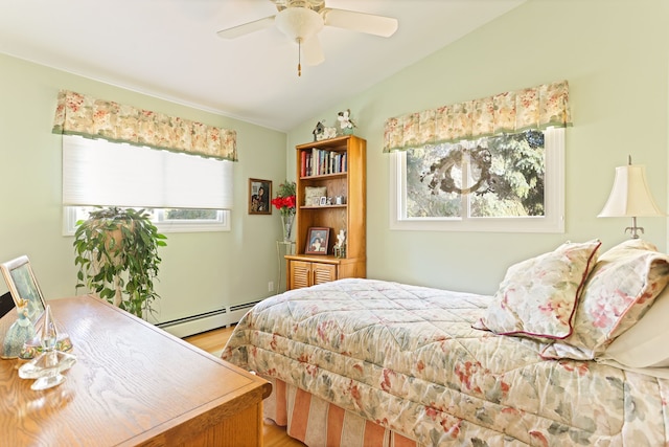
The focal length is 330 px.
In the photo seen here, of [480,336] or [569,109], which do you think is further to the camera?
[569,109]

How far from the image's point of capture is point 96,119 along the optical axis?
106 inches

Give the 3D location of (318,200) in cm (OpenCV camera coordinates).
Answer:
(-19, -27, 376)

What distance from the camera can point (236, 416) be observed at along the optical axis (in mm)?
734

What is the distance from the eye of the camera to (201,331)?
11.2 feet

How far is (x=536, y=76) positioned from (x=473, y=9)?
0.73 meters

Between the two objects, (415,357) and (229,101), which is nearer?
(415,357)

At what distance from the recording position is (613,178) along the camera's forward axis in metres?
2.23

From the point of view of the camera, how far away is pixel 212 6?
2148 mm

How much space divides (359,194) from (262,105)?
4.71 ft

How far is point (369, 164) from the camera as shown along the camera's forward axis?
350 centimetres

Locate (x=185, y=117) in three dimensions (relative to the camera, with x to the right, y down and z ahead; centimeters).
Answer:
(-152, -108, 332)

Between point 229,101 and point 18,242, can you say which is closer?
point 18,242

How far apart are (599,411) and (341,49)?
2.86 m

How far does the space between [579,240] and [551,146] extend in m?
0.73

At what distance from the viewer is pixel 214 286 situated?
3.55m

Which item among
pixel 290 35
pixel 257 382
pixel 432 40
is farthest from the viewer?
pixel 432 40

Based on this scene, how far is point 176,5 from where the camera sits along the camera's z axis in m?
2.10

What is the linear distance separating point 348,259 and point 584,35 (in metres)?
2.57

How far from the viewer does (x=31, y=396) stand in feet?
2.37

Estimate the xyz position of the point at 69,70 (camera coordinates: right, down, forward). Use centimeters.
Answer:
(-211, -122, 260)

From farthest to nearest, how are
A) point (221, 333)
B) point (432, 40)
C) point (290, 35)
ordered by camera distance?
point (221, 333) → point (432, 40) → point (290, 35)

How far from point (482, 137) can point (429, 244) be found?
3.42 feet
